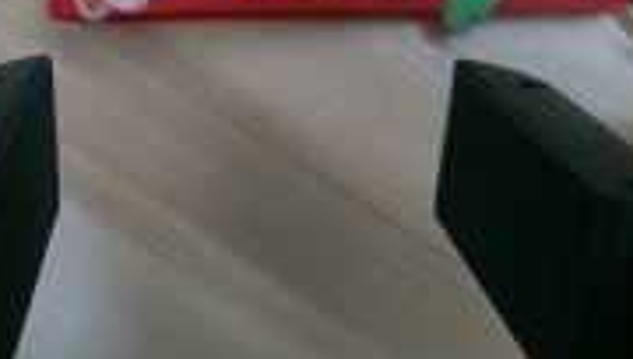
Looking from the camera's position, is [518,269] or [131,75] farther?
[131,75]

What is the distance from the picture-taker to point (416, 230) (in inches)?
5.77

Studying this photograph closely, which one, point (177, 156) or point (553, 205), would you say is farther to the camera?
point (177, 156)

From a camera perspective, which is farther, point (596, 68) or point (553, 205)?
point (596, 68)

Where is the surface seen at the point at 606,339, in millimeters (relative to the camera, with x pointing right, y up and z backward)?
(28, -15, -82)

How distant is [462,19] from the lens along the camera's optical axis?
138 mm

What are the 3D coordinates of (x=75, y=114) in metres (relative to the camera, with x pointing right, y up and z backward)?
(-0.045, 0.012, -0.137)

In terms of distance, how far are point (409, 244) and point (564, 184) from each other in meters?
0.07

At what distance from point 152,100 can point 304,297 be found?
45 mm

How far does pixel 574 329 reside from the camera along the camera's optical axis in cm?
8.2

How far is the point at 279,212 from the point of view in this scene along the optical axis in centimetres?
14.3

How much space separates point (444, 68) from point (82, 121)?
68 millimetres

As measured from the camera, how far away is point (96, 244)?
13.9cm

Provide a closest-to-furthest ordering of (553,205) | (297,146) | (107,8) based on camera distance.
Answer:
(553,205), (107,8), (297,146)

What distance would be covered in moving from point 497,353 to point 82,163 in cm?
8.3

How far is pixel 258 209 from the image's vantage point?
5.61 inches

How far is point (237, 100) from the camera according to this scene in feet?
0.46

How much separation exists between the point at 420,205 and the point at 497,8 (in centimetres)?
3.8

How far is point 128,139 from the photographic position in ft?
0.46

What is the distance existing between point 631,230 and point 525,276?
16mm

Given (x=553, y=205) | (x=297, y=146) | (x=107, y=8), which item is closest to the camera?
(x=553, y=205)

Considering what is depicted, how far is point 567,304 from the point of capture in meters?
0.08

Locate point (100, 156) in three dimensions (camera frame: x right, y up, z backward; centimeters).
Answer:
(-4.0, 0.4, -13.8)
